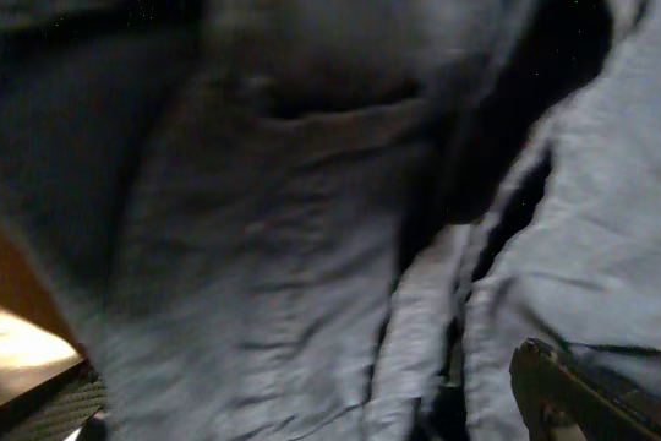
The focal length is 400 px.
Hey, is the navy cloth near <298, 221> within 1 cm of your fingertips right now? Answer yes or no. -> no
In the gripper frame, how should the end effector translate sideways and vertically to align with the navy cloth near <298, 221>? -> 0.7 cm left, then 2.7 cm up
